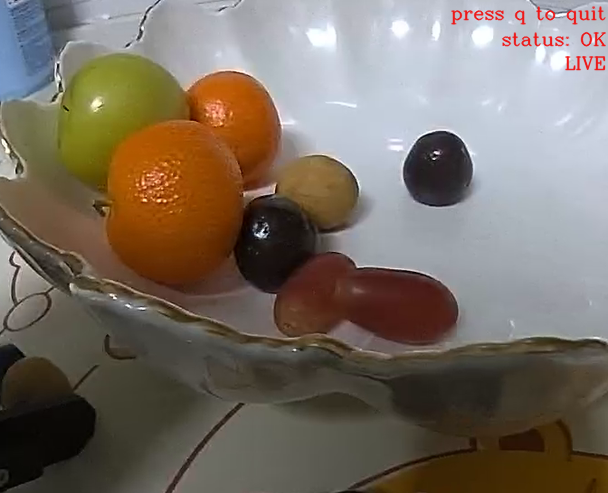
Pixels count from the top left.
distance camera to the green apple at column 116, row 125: 16.9 cm
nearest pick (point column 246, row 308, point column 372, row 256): Point column 246, row 308
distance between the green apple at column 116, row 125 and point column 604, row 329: 16.0 cm
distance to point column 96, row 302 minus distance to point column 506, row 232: -11.0 cm
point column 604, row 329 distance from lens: 14.3 cm
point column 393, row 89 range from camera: 28.1 cm
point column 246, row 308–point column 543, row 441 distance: 9.1 cm
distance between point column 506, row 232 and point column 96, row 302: 15.5 cm
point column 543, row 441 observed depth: 13.2 cm
